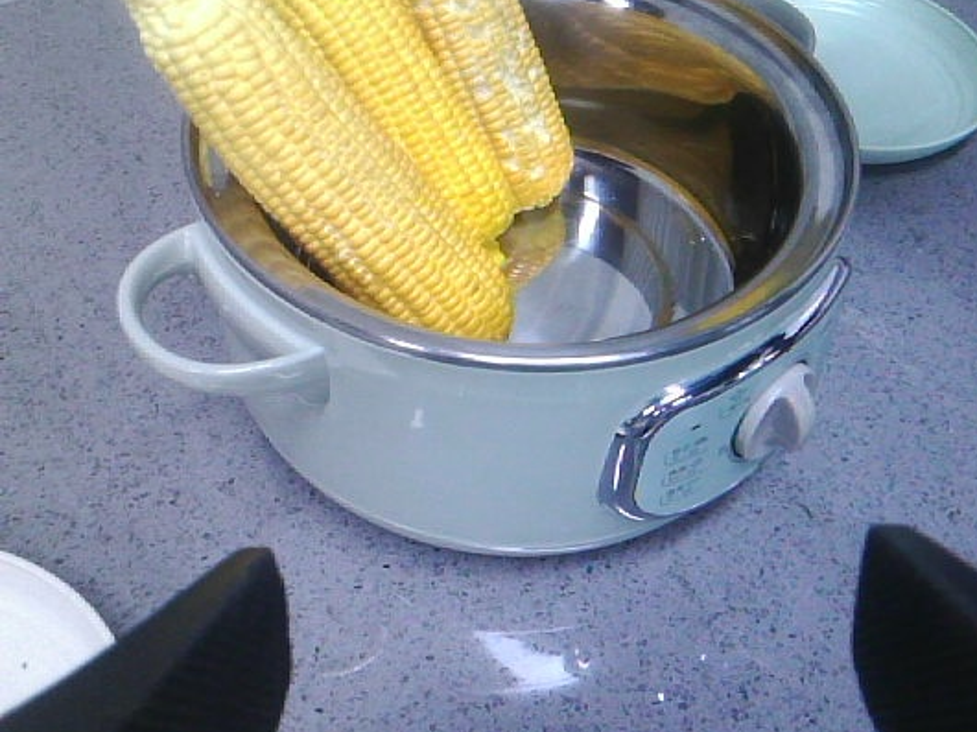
How far to the side of the end effector does the corn seen at (264, 96) lie? Use a full sentence. To be in line with the corn seen at (264, 96), the fingertips should slide 9.1 centimeters left.
How far would the fingers have to move in a straight line to touch the pot? Use a full sentence. Right now, the pot is 16.4 centimeters from the gripper tips.
If the gripper moves 10 centimeters in the direction it points, is it still short of the corn seen at (264, 96), or not? Return a boolean. True
How far do you have to raise or lower the gripper, in its own frame, to point straight at the corn seen at (264, 96)? Use a full sentence. The tool-frame vertical offset from the gripper line to the corn seen at (264, 96) comes out to 4.6 centimeters up.
